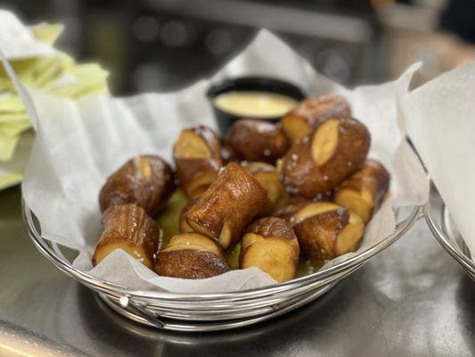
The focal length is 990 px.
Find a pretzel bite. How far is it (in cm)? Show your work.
Pixel: (325, 158)
Opposite edges: (285, 188), (365, 127)
Span in pixels = √((365 - 285)² + (188 - 127)²) = 101 px
Real span ≈ 6.3 cm
Depth = focal length × real span / span in pixels = 990 × 6.3 / 101 = 61.8 cm
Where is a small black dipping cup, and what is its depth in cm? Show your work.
Pixel: (248, 87)
Opposite edges: (211, 104), (296, 86)
Span in pixels = √((296 - 211)² + (104 - 86)²) = 87 px
Real span ≈ 7.0 cm
Depth = focal length × real span / span in pixels = 990 × 7.0 / 87 = 79.7 cm
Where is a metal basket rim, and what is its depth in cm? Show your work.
Pixel: (208, 296)
Opposite edges: (56, 267), (412, 224)
Span in pixels = √((412 - 56)² + (267 - 224)²) = 359 px
Real span ≈ 18.8 cm
Depth = focal length × real span / span in pixels = 990 × 18.8 / 359 = 51.8 cm
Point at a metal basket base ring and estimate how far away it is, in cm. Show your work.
Pixel: (211, 325)
Opposite edges: (111, 309), (334, 286)
Span in pixels = √((334 - 111)² + (309 - 286)²) = 224 px
Real span ≈ 12.3 cm
Depth = focal length × real span / span in pixels = 990 × 12.3 / 224 = 54.4 cm
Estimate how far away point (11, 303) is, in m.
0.566
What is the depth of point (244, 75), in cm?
81.5
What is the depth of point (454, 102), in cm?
56.3
